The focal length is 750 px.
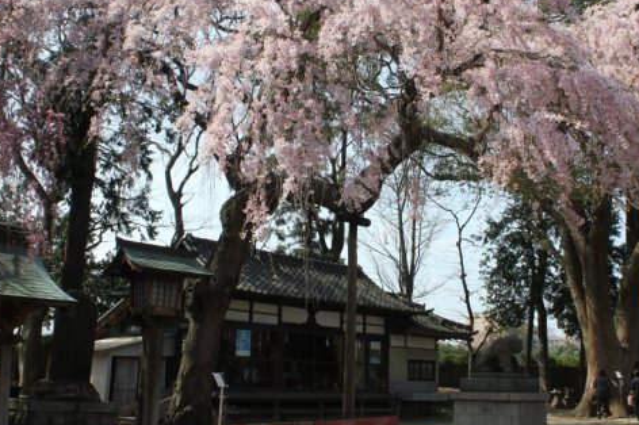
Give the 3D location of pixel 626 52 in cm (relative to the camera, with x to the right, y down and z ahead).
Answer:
(410, -214, 974)

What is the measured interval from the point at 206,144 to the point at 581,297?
50.0 feet

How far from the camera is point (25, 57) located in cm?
890

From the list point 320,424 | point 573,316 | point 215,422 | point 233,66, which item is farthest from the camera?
point 573,316

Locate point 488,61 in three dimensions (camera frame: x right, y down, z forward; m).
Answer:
(1.98, -1.77, 8.63)

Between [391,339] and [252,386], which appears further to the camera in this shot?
[391,339]

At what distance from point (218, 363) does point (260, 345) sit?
1.46 m

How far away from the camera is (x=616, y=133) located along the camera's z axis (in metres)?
8.35

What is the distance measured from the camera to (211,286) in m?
12.3

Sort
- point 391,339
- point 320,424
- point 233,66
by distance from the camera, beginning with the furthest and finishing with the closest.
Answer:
point 391,339 > point 320,424 > point 233,66

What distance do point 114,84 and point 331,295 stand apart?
11.9 m

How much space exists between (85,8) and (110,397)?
43.2ft

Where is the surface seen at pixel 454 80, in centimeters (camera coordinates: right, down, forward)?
(167, -164, 914)

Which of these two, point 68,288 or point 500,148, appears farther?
point 68,288

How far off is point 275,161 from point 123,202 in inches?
470

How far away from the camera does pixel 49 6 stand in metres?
9.19

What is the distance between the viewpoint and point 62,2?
30.5ft

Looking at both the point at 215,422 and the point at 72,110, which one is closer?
the point at 72,110

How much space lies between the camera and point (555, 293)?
29.4 metres

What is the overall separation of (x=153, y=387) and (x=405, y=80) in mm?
4719

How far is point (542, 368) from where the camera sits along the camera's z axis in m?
29.5

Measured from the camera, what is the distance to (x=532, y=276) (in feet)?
96.2

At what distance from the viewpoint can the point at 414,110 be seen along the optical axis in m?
9.18
